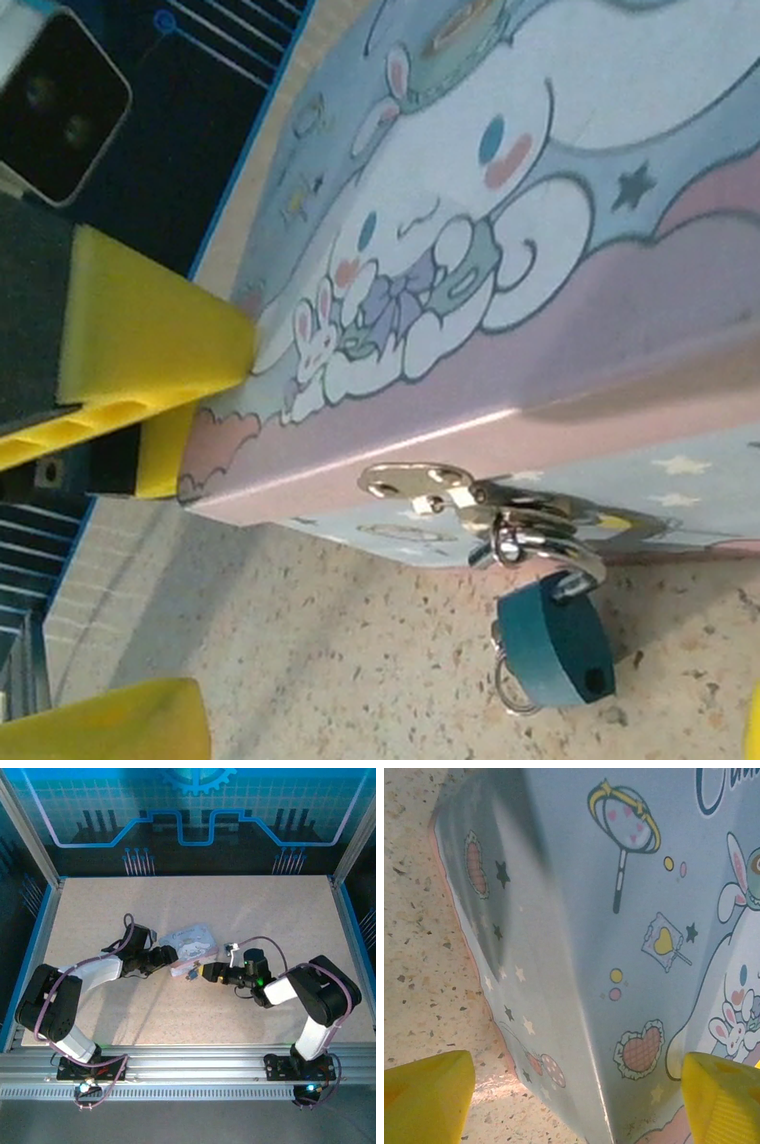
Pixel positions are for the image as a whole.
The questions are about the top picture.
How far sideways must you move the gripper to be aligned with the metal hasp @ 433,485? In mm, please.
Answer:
6 millimetres left, more or less.
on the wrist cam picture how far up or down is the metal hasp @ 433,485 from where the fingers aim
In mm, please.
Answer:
Looks like 15 millimetres up.
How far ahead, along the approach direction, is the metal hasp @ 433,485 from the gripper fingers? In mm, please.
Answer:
31 millimetres from the fingertips.
